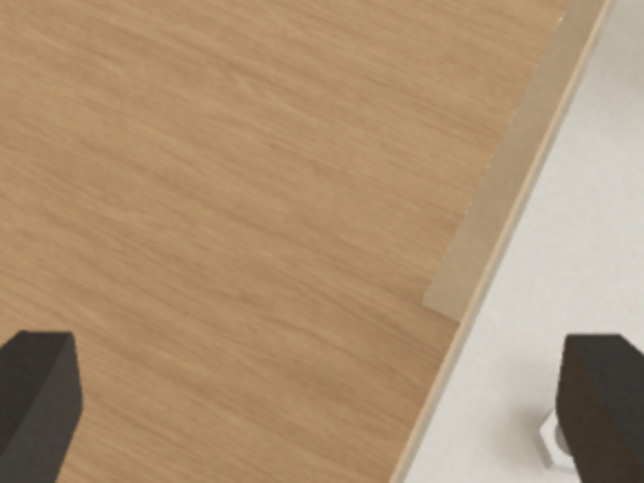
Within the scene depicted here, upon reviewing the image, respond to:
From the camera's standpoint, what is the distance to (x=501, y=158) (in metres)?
0.85

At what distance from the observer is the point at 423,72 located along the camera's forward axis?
1406mm

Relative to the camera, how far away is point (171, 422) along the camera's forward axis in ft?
3.81

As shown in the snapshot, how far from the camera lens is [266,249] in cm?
126.8

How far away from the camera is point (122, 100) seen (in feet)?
4.44

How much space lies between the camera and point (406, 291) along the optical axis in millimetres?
1254
